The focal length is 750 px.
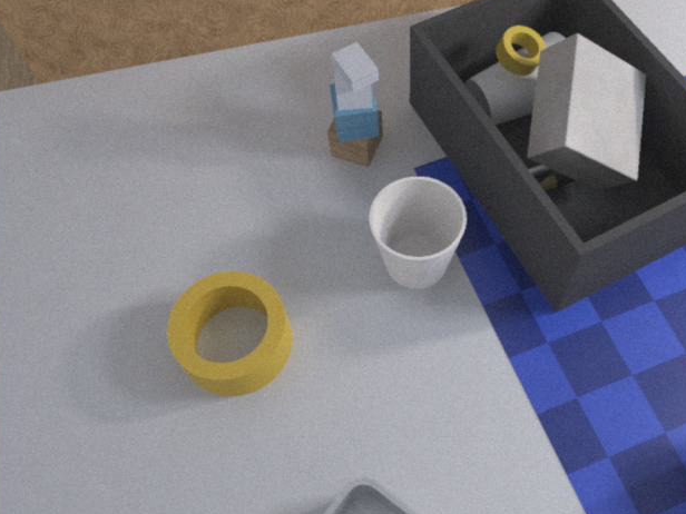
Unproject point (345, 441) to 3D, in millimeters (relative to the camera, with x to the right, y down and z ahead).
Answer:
(3, 167, 686)

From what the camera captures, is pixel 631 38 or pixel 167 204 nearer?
pixel 631 38

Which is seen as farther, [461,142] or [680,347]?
[461,142]

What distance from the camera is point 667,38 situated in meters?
0.883

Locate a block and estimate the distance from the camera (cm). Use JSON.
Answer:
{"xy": [355, 67], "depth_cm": 71.3}

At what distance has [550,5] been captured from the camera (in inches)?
32.15

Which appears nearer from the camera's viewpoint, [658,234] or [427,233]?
[658,234]

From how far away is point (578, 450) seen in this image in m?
0.664

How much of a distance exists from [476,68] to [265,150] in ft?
0.843

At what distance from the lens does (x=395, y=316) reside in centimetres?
73.9

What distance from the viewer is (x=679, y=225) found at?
68.5 cm

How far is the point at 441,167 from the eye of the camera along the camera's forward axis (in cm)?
81.7

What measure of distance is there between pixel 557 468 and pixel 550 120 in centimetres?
31.9

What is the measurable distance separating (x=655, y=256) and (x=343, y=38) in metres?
0.449

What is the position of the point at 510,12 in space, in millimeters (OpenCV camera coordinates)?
(180, -263, 796)

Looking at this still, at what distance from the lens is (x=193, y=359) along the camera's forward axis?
0.683 meters

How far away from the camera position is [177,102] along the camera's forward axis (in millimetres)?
885

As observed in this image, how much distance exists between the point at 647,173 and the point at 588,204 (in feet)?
0.259
